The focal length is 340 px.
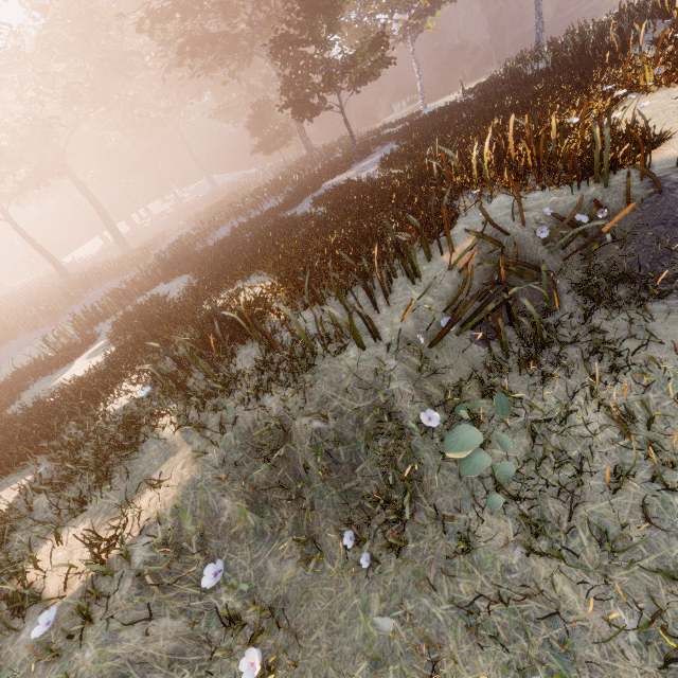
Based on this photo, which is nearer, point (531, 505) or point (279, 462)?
point (531, 505)

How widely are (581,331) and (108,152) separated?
72602 millimetres

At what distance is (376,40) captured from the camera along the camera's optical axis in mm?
18547

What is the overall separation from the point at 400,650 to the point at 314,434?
7.52 ft

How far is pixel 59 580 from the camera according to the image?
423 centimetres

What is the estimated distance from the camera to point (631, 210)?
5.45 meters

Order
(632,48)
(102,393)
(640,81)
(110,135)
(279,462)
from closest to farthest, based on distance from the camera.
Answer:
(279,462) < (102,393) < (640,81) < (632,48) < (110,135)

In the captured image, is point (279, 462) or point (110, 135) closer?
point (279, 462)

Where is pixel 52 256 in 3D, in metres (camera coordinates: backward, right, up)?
(-35.22, -29.77, 8.53)

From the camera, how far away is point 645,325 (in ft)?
15.3

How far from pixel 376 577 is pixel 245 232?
1802cm

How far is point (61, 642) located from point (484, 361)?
238 inches

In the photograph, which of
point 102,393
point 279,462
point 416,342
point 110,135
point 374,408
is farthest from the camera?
point 110,135

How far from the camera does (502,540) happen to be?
3432 millimetres

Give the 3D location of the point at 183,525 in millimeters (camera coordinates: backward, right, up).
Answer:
(-4430, -2028, -2443)

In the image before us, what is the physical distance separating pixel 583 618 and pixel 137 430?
6684mm

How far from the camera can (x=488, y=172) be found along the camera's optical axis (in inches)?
333

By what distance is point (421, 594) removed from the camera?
339 centimetres

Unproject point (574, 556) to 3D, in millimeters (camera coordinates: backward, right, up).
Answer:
(-3096, 2152, -1988)

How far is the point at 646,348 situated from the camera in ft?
13.8

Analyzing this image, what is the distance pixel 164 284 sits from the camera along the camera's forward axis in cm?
1831

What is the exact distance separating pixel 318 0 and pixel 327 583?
2543 centimetres

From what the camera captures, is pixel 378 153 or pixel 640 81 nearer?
pixel 640 81
